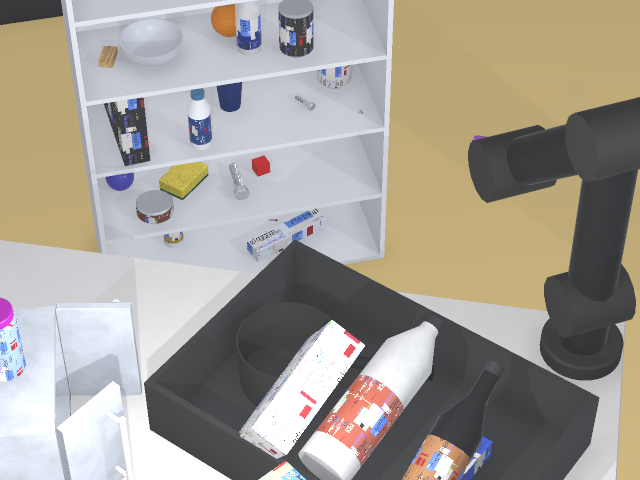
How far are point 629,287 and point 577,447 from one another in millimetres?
280

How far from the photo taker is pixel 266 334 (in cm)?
263.3

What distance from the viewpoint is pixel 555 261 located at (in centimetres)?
372.5

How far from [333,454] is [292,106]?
1.349 metres

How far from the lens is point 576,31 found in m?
4.374

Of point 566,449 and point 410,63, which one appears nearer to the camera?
point 566,449

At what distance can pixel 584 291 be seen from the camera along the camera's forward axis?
2.490 m

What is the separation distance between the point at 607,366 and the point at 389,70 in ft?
3.282

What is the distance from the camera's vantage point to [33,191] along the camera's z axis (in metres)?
3.906

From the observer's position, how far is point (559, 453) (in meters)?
2.359

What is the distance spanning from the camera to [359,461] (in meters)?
2.323

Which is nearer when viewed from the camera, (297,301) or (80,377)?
(80,377)

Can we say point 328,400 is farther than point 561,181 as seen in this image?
No

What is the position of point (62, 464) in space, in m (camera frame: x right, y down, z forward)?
(-0.389, 0.339, 2.323)

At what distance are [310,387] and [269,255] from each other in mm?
1440

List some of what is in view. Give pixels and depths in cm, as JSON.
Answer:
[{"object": "bottle", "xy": [372, 403], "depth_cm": 233.8}]

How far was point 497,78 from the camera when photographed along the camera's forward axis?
4.225 meters

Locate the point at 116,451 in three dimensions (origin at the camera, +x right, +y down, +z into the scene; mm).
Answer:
(-318, 330, 2398)
